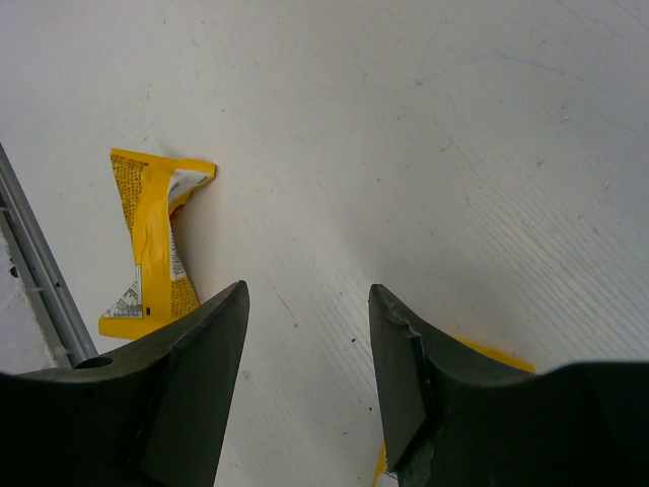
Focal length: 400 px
How far from the camera would you say the point at <460, 50> is? Use centimeters. Answer: 21.1 centimeters.
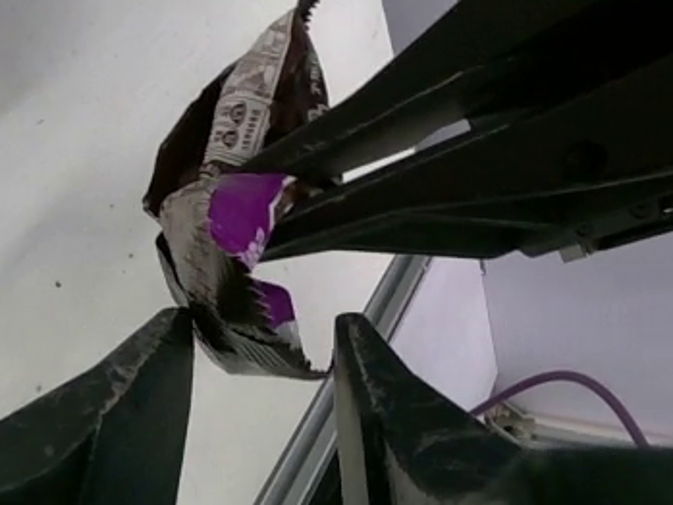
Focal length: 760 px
How far from the camera would you say the point at <10, 469> is? Use centimeters. Answer: 7.0 centimeters.
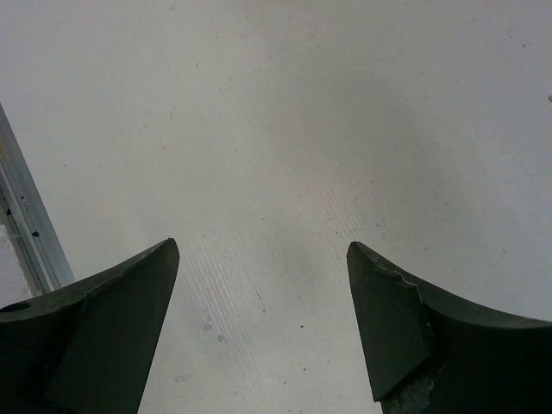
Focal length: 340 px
How far from the camera would you say the point at <123, 66> is? Use centimeters. Answer: 33.9 centimeters.
